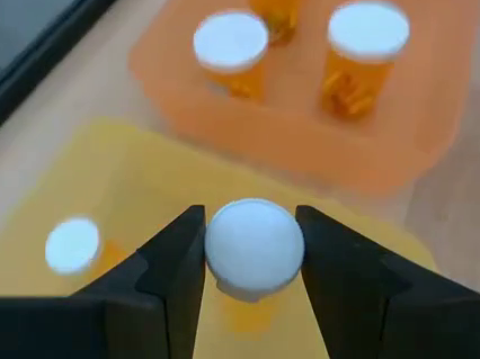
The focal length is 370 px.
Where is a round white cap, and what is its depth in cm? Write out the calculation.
Pixel: (255, 236)
Opposite edges: (232, 201), (275, 292)
Apparent size = sqrt((275 - 232)^2 + (292 - 201)^2) = 101 px
Actual size: about 2.6 cm
Depth = focal length * actual size / apparent size = 370 * 2.6 / 101 = 9.5 cm
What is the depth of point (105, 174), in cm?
25.6
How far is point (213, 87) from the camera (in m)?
0.230
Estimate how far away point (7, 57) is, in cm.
159.8
